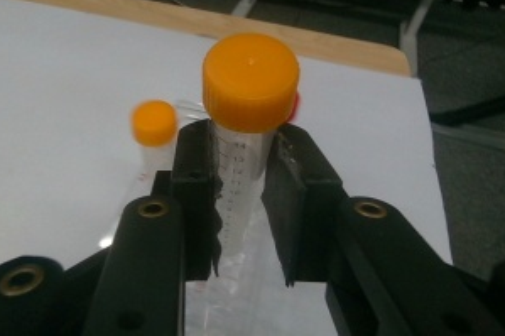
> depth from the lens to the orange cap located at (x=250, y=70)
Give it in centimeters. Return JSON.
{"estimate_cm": 6.2}
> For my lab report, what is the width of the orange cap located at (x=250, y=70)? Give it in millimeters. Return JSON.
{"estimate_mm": 16}
